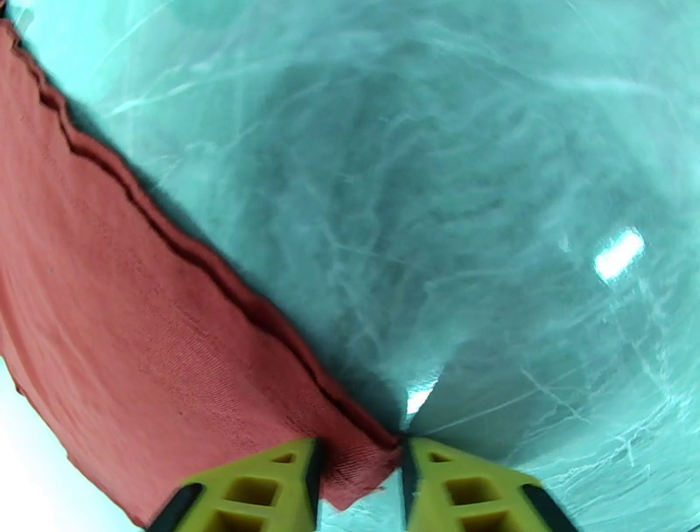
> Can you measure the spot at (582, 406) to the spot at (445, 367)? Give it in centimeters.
3.6 cm.
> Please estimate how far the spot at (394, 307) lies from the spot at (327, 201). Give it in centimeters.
2.5 cm.
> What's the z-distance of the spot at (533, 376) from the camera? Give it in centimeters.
7.0 cm.
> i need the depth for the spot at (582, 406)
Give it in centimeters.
6.9 cm.
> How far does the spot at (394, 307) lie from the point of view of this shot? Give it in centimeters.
7.4 cm.
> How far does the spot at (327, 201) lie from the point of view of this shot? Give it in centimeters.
7.0 cm.
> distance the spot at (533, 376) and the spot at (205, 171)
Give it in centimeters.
8.5 cm.
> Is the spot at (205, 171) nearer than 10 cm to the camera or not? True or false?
True.
